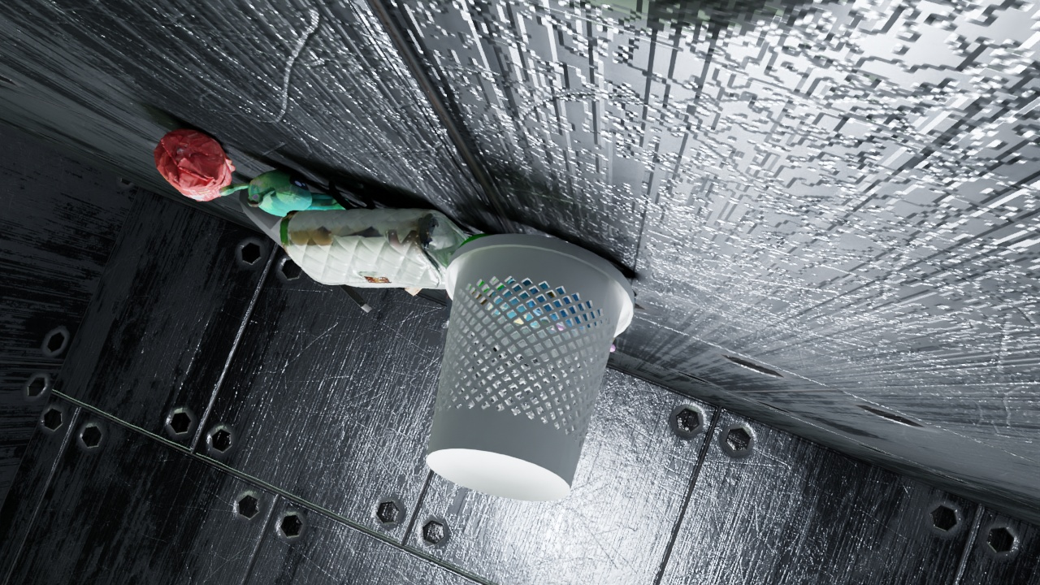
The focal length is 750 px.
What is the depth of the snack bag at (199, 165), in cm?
93.3
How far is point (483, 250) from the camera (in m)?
0.779
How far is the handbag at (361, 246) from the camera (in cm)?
85.2
